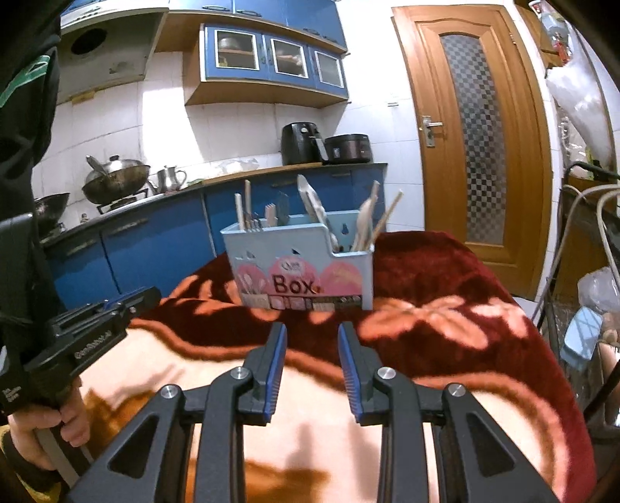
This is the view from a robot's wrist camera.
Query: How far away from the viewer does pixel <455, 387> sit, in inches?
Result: 2.6
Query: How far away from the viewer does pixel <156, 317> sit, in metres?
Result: 0.320
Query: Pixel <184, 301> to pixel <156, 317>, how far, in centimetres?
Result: 5.7
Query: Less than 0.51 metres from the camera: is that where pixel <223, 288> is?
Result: yes
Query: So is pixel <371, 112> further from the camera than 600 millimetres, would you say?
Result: yes
